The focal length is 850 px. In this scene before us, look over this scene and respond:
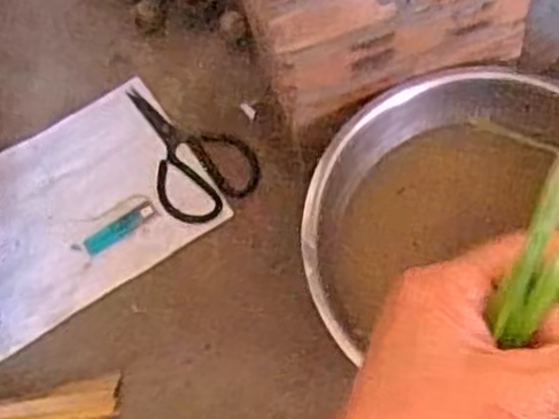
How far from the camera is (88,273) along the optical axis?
0.864 m

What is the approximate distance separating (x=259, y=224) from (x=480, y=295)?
1.945 feet

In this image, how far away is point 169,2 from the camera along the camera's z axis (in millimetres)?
957

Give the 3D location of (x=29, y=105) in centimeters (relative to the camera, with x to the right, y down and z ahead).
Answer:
(-26.0, -10.9, 93.1)

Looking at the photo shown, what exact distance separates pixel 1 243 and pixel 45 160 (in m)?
0.095

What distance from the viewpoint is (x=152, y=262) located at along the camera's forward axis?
86.5 cm

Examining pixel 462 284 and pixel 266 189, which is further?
pixel 266 189

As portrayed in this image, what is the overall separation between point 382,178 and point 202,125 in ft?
0.685

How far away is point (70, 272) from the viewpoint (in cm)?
86.4

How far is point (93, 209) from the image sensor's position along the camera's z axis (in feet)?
2.887

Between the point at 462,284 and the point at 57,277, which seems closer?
the point at 462,284

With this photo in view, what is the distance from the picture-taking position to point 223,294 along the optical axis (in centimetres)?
84.4

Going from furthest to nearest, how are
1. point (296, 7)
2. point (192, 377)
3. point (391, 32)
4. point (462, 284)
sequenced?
point (192, 377) → point (391, 32) → point (296, 7) → point (462, 284)

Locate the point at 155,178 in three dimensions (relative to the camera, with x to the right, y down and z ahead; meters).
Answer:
(-0.125, -0.031, 0.890)

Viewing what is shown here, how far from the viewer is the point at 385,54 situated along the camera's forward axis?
2.488 ft

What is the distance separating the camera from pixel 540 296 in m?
0.271

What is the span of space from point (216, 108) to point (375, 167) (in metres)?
0.199

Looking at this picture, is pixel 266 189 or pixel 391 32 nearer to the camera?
pixel 391 32

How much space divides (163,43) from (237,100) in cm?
10.9

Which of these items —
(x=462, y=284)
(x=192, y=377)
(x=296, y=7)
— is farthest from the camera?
(x=192, y=377)

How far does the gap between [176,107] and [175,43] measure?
78 mm

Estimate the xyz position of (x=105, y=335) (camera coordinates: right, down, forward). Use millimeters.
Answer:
(-166, 122, 841)

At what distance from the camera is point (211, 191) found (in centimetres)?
88.1
